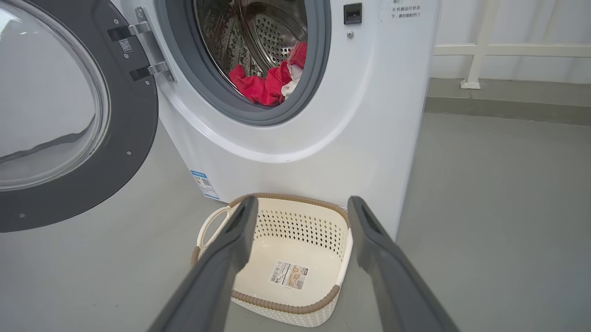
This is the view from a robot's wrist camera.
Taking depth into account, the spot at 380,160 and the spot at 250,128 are 26 cm apart.
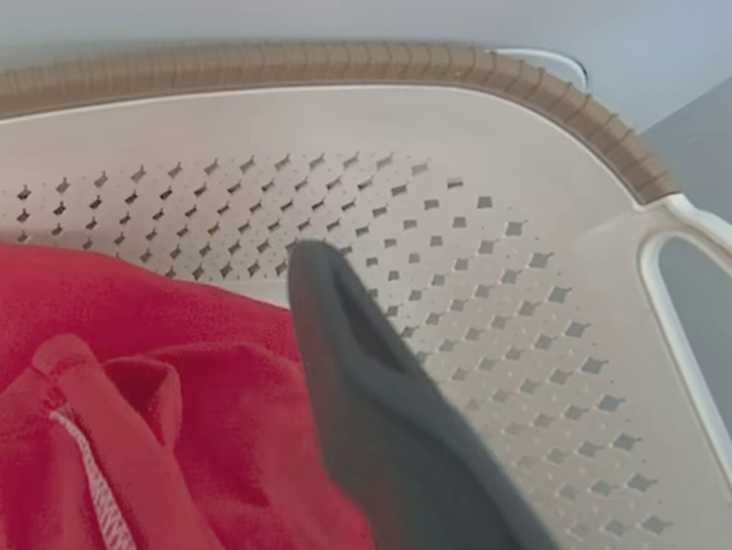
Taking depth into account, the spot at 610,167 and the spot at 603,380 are 6 cm apart.
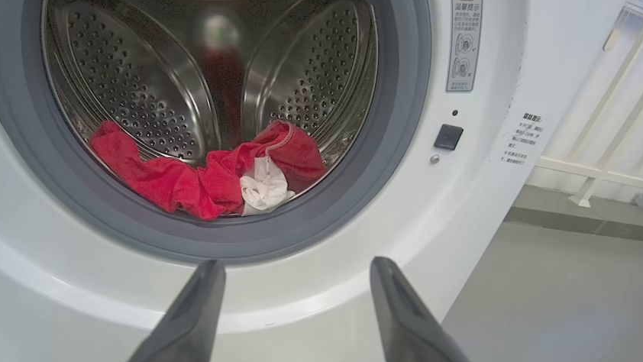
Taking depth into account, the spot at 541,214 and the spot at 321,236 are 118 cm apart.
